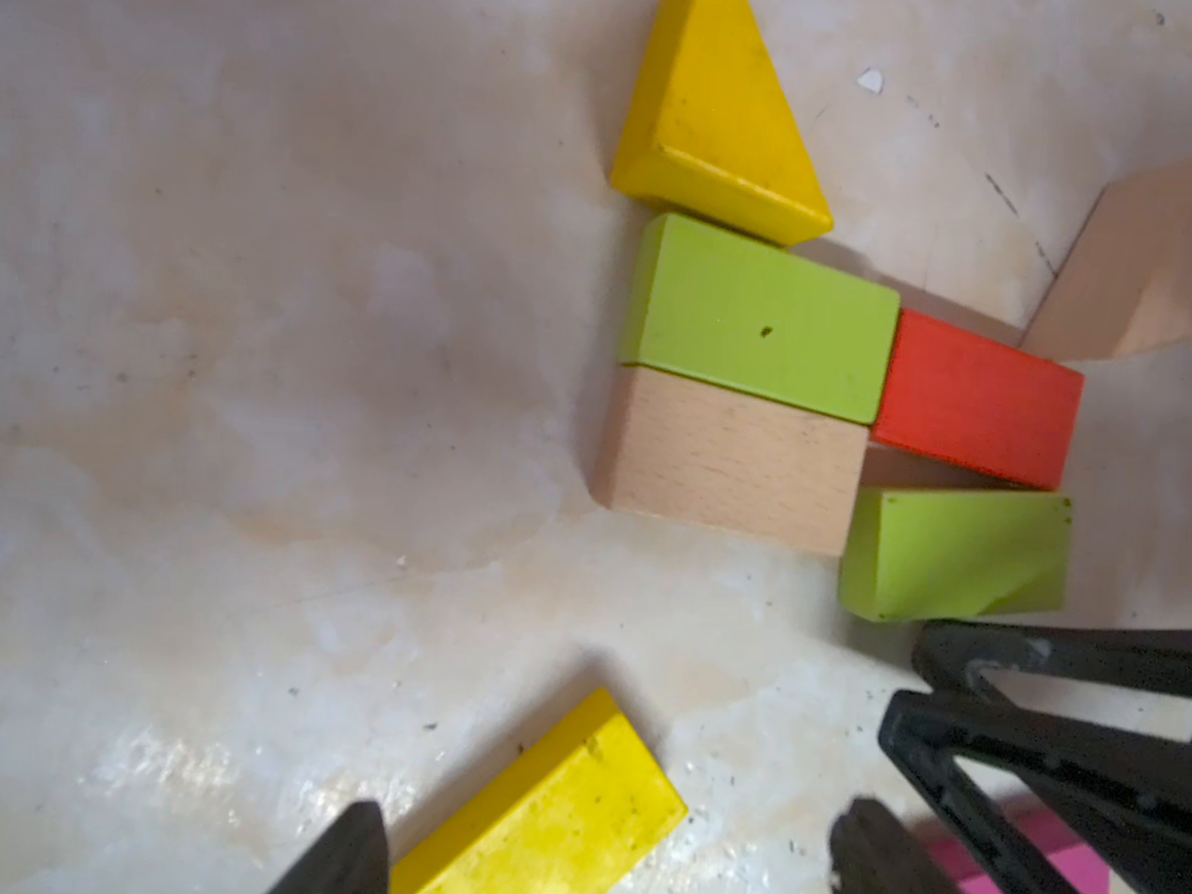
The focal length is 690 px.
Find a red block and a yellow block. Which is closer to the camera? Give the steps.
Red block: at (979, 407), depth ~ 16.9 cm
Yellow block: at (541, 844), depth ~ 14.5 cm
Compare the depths: 14.5 < 16.9
Closer to the camera: yellow block
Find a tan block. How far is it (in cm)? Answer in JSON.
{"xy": [718, 458], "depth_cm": 15.0}
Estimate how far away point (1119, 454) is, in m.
0.205
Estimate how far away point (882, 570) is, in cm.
16.5
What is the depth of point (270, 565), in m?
0.139
